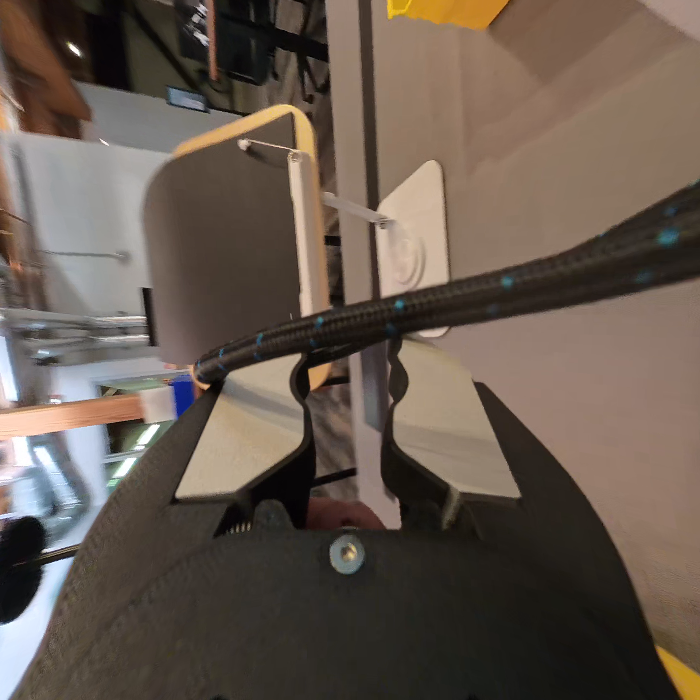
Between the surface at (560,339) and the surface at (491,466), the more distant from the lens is the surface at (560,339).
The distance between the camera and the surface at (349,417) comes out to 2.7 m.
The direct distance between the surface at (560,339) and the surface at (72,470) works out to 4.2 m.
